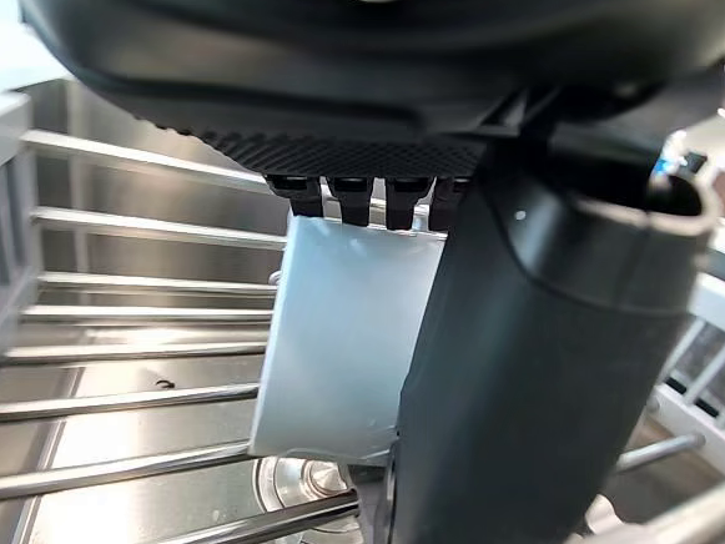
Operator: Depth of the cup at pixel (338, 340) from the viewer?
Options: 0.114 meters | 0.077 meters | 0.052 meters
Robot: 0.114 meters
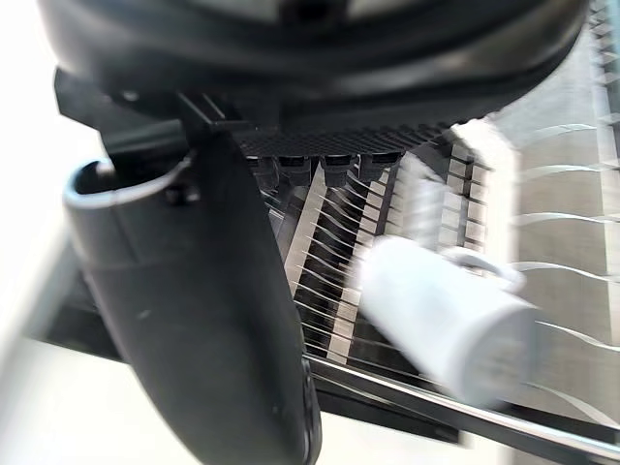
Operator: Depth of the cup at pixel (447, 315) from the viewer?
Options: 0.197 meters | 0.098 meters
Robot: 0.197 meters
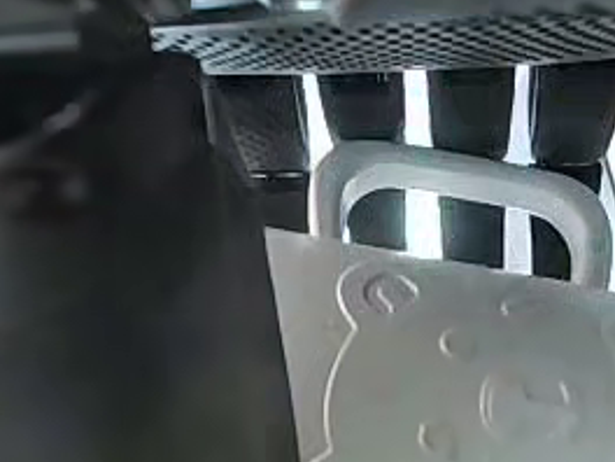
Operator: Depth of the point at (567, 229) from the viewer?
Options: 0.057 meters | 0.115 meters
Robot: 0.115 meters
